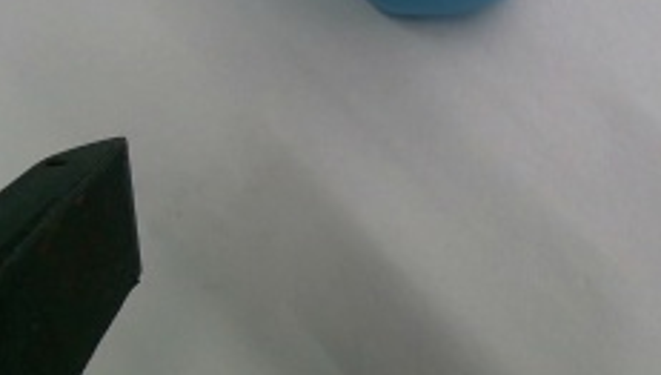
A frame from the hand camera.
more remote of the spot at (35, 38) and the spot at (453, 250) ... the spot at (35, 38)
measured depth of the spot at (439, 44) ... 14.9 cm
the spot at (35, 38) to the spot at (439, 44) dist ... 10.6 cm
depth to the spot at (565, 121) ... 14.2 cm
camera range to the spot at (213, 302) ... 14.7 cm
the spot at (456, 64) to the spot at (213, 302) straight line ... 8.0 cm
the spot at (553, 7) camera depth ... 14.7 cm
